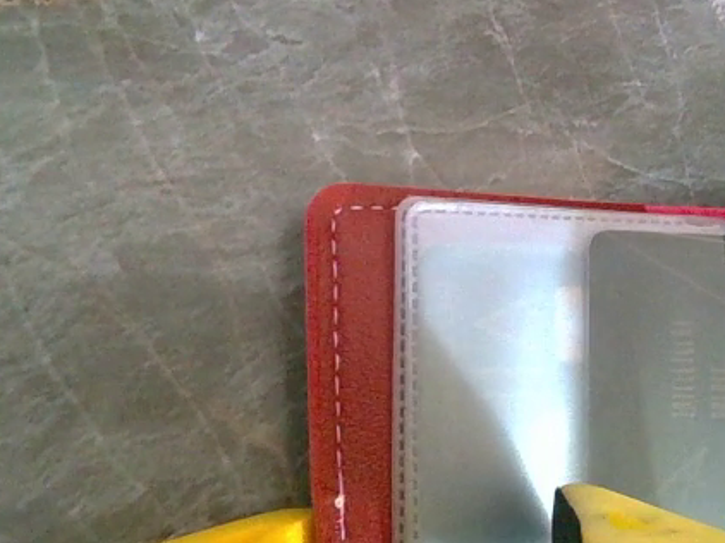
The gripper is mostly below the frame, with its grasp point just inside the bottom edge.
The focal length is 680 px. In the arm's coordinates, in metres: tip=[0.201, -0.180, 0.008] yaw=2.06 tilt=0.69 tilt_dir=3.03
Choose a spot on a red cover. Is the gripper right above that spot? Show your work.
Red cover: at (351, 219)
Where the gripper would land: (445, 523)
Gap right in the image ≈ -0.016 m
Gap up in the image ≈ 0.041 m
Image right, in the arm's axes = (cos(yaw), sin(yaw)) = (cos(2.06), sin(2.06)) = (-0.470, 0.883)
Image up, in the arm's axes = (-sin(yaw), cos(yaw)) = (-0.883, -0.470)
Move = gap right × image right + gap up × image up = -0.016 × (-0.470, 0.883) + 0.041 × (-0.883, -0.470) = (-0.029, -0.033) m
Target = tip + move = (0.201, -0.180) + (-0.029, -0.033) = (0.172, -0.213) m
Distance to move = √((-0.029)² + (-0.033)²) = 0.044 m
Lined up (within 0.02 m)? 0.044 ≥ 0.02, so no
